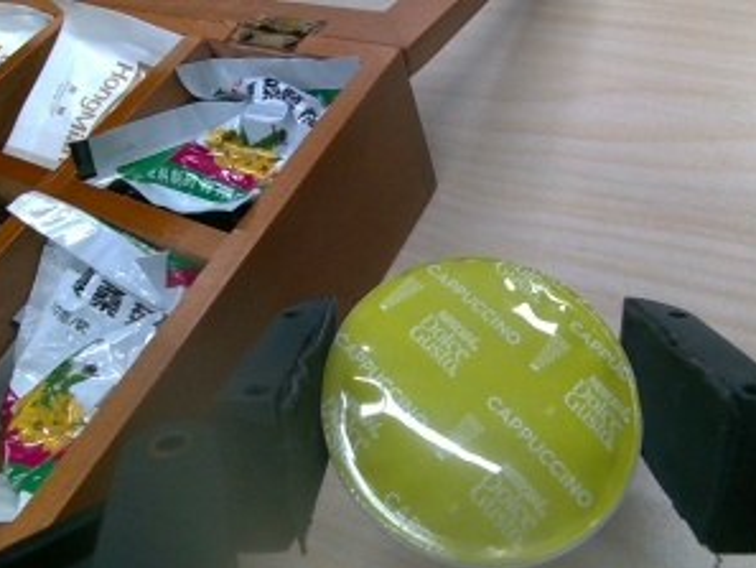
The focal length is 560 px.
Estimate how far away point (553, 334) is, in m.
0.087
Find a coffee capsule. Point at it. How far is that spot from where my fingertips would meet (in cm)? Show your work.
Where the fingertips would meet: at (473, 337), depth ≈ 11.2 cm
Coffee capsule: at (482, 408), depth ≈ 8.2 cm
Forward = object depth − fingertip depth = 8.2 − 11.2 = -3.0 cm
Right of the fingertips ≈ -0.1 cm
Down from the fingertips ≈ 0.9 cm
Straight-line distance = √(forward² + right² + down²) = √((-3.0)² + (-0.1)² + 0.9²) = 3.1 cm
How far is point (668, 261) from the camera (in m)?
0.151
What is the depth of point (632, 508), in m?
0.123
